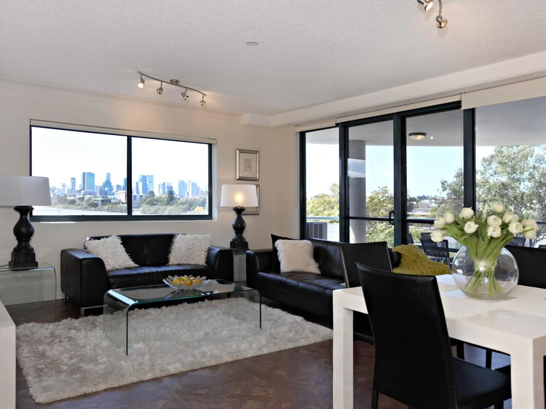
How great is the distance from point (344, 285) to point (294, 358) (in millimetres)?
962

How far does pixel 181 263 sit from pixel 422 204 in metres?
3.06

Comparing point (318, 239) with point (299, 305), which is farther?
point (318, 239)

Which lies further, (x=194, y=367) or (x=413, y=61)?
(x=413, y=61)

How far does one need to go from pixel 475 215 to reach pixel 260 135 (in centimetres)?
512

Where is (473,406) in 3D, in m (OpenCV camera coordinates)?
(0.78, 0.78, 1.70)

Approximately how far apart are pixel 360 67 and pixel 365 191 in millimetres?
2161

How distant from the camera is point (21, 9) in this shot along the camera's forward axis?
315 centimetres

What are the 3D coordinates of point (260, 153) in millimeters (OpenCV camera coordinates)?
(-195, -819, 7081)

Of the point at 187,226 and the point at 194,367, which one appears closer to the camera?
the point at 194,367

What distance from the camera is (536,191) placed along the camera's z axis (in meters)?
4.35

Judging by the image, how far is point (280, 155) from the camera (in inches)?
284

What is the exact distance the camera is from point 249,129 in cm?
697

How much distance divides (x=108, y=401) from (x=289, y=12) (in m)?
2.80

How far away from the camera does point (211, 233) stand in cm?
657

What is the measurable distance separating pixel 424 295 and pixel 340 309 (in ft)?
2.38

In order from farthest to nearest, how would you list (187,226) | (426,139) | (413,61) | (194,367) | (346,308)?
(187,226), (426,139), (413,61), (194,367), (346,308)

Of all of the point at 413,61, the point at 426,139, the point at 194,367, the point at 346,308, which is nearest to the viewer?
the point at 346,308

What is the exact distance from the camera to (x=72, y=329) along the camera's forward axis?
401cm

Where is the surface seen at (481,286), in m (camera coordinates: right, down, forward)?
(1.03, 0.40, 2.16)

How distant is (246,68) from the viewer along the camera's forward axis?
4437mm

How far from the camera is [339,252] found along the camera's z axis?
482cm

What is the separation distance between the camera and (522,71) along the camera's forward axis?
4.00m
